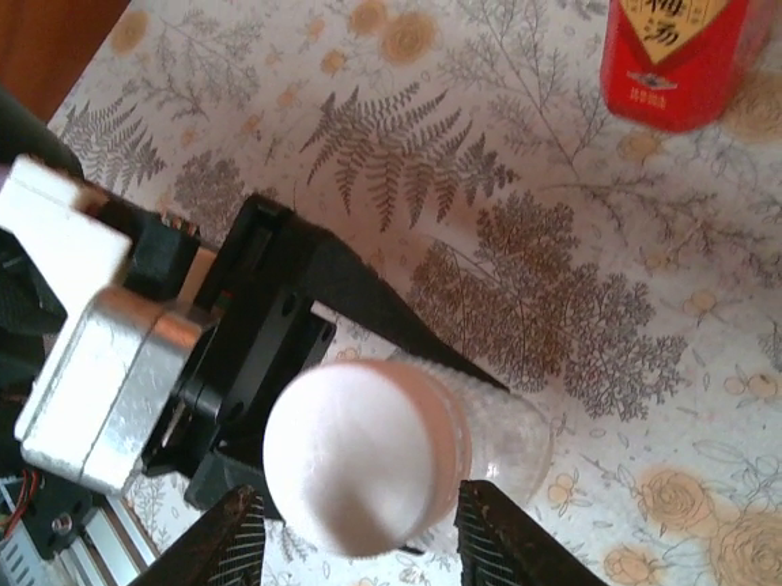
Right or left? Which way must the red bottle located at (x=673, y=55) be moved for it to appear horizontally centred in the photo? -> Left
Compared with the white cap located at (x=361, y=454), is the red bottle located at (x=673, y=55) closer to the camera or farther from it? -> Farther
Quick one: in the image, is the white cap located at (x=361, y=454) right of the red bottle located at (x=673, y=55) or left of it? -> Left
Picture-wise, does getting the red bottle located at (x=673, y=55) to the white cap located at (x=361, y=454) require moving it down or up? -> Down
